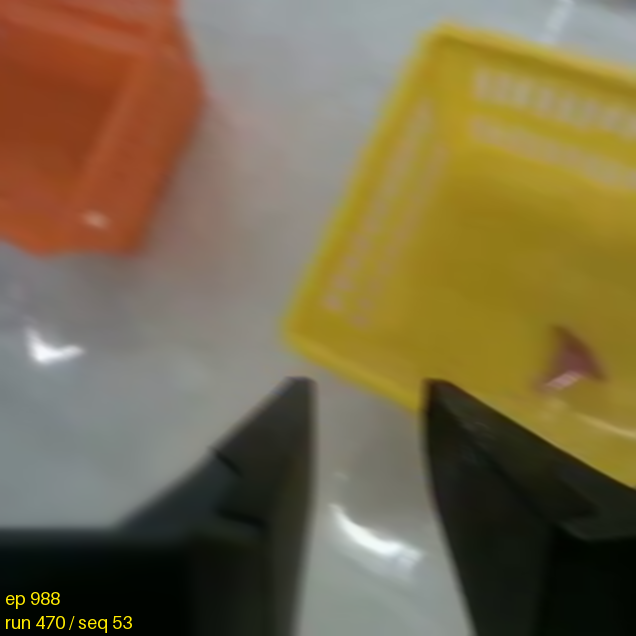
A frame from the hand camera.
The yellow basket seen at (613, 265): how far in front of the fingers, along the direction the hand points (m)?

0.103 m

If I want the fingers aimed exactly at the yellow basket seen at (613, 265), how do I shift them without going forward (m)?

right 0.091 m; up 0.000 m

